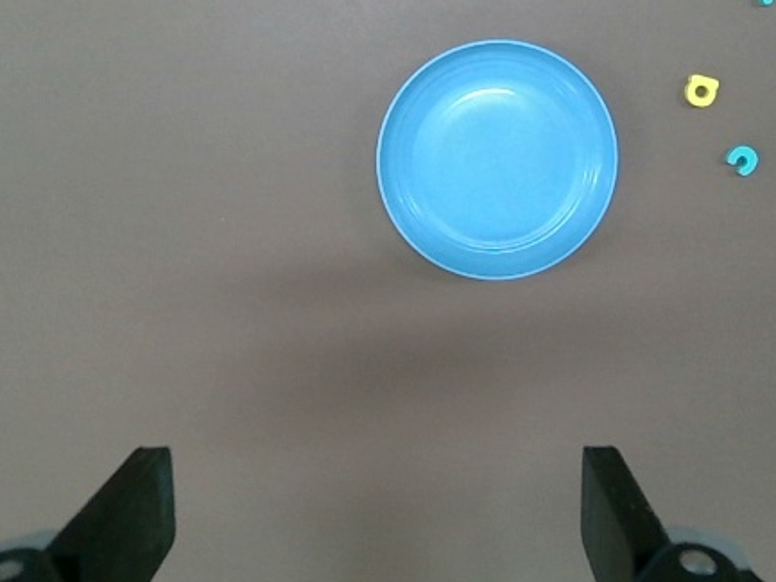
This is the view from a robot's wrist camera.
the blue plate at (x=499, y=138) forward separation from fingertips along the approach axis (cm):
42.6
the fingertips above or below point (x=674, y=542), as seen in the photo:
above
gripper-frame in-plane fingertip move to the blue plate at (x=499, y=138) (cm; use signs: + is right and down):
7.3, -7.6
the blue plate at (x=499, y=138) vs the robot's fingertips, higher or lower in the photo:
higher
